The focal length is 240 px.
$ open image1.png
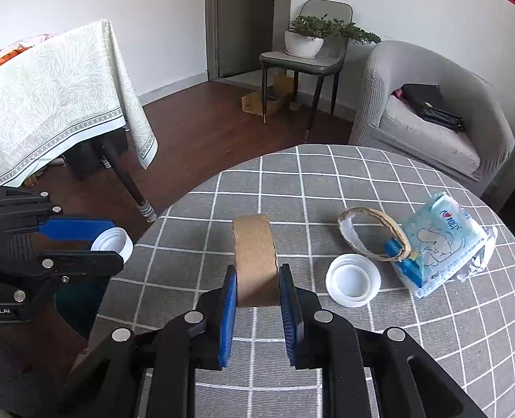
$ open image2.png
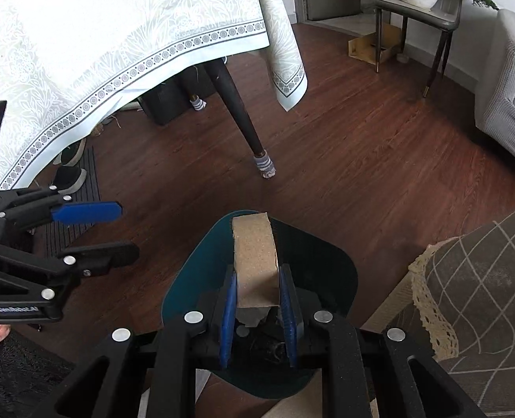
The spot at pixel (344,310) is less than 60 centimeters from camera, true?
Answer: yes
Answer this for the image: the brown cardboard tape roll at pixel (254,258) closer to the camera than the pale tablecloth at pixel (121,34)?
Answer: yes
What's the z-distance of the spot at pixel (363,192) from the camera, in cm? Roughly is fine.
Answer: 67
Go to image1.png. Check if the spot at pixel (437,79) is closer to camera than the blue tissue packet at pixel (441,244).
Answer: no
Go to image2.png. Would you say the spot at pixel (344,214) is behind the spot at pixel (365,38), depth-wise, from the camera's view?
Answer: no
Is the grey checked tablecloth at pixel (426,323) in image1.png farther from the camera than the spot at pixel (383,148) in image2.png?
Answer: no
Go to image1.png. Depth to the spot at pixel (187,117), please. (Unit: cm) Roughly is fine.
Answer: 151
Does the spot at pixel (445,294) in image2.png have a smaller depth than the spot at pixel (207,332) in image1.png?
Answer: no
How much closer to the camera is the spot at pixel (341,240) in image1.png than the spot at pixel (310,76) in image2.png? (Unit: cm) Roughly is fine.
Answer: 86
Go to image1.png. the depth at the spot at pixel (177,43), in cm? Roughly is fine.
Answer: 164
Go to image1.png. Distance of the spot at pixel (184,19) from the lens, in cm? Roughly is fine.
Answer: 153
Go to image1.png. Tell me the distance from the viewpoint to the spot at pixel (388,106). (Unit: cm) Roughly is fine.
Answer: 83
